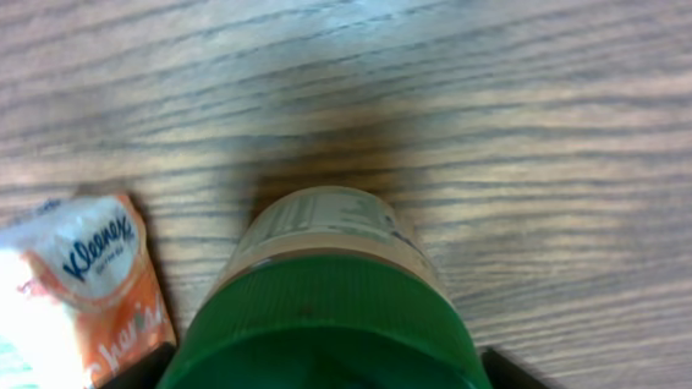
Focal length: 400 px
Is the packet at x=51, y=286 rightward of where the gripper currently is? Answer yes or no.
No.
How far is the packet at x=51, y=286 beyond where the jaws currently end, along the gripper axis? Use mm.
10
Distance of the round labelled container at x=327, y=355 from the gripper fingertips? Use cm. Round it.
4
